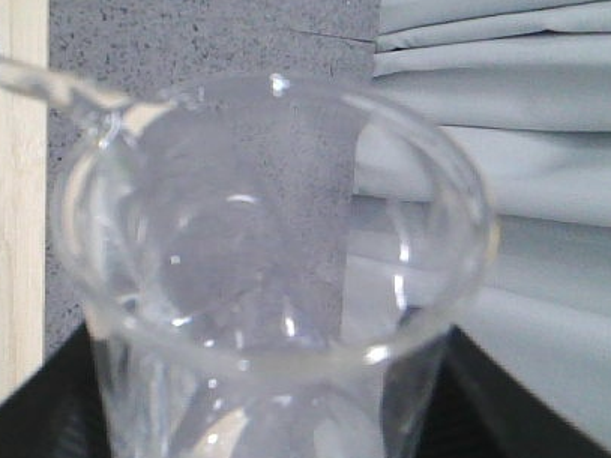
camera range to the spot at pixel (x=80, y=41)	31.2 cm
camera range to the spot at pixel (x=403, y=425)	8.8 cm
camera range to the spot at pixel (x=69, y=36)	30.7 cm
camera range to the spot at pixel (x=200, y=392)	7.7 cm
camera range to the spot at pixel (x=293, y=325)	12.0 cm
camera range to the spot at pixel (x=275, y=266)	12.3 cm
